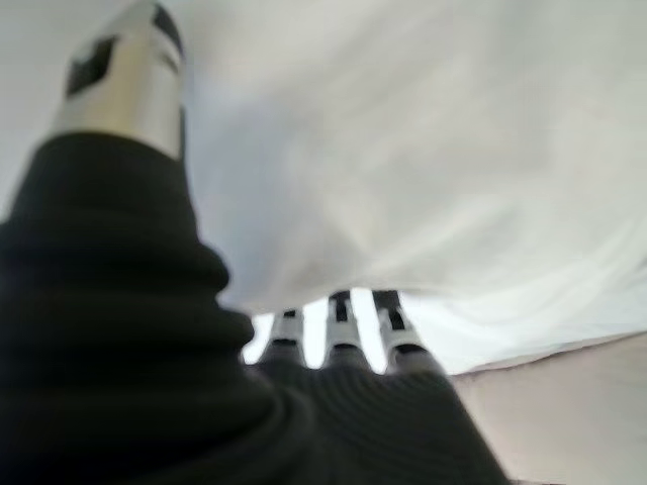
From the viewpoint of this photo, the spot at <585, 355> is 471 mm away.
